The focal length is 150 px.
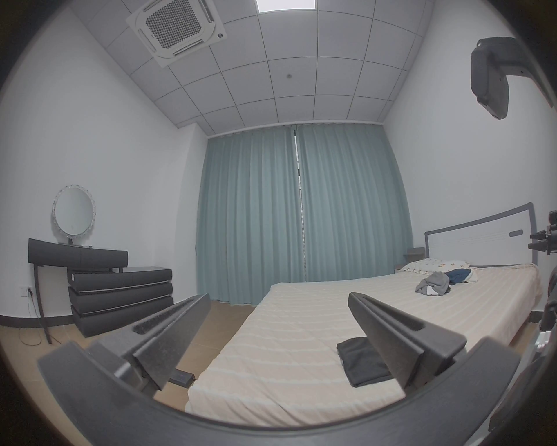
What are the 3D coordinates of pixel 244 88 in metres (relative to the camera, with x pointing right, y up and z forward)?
(-0.461, 1.863, 1.619)

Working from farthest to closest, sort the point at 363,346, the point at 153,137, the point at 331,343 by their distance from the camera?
the point at 153,137
the point at 331,343
the point at 363,346

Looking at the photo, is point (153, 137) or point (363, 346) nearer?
point (363, 346)

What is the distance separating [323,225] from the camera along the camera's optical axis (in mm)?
1973

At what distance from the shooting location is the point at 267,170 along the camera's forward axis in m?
2.24

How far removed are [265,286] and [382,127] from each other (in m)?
3.37

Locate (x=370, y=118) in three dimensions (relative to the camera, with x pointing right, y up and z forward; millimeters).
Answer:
(1663, 1879, 2075)

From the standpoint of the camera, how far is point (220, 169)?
2.38 metres

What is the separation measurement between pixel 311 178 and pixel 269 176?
24.88 inches

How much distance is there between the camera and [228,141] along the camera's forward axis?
2.48m

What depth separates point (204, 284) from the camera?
2052 mm

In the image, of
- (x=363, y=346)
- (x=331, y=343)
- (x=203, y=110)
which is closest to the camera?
(x=363, y=346)

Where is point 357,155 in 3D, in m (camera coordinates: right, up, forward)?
(1.266, 1.084, 2.102)

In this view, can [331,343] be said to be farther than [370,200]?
No

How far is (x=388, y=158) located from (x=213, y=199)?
117.13 inches

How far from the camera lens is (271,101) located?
1879mm

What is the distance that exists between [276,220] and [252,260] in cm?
65.4

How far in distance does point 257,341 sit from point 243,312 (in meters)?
1.41

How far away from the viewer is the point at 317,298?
3.326 ft

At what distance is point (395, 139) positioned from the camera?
1902 mm

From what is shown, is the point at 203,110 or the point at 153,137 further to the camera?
the point at 203,110

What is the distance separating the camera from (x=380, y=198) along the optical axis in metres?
1.93

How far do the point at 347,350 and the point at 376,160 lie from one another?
2.60 meters
